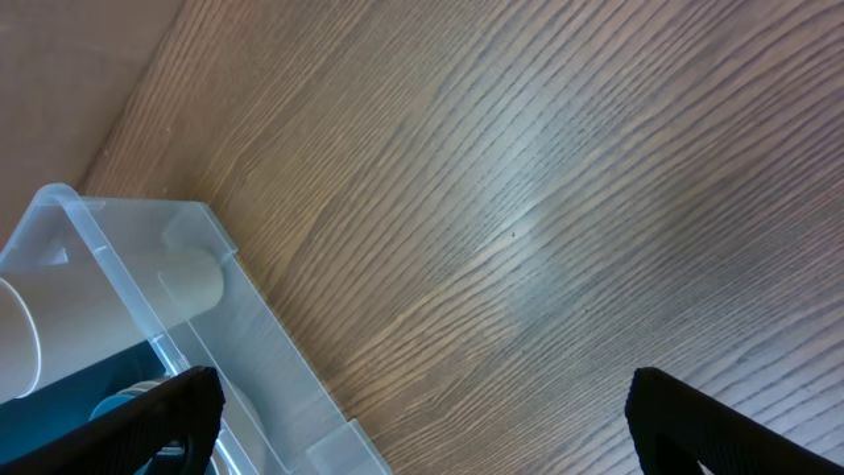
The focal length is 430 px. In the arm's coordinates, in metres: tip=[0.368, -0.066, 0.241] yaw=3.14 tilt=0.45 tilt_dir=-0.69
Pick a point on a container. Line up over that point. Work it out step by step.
Container: at (288, 434)
Where the gripper would land: (533, 236)
Error right in the image ≈ -0.239 m
Error up in the image ≈ -0.223 m
Image right, in the arm's axes = (cos(yaw), sin(yaw)) = (cos(3.14), sin(3.14)) = (-1.000, 0.002)
Image up, in the arm's axes = (-sin(yaw), cos(yaw)) = (-0.002, -1.000)
Move = error right * image right + error up * image up = -0.239 * (-1.000, 0.002) + (-0.223) * (-0.002, -1.000) = (0.239, 0.223) m
Target = tip + move = (0.368, -0.066) + (0.239, 0.223) = (0.607, 0.157) m
Distance to move = sqrt(0.239^2 + 0.223^2) = 0.327 m
Lined up before moving (within 0.02 m)? 0.327 >= 0.02, so no
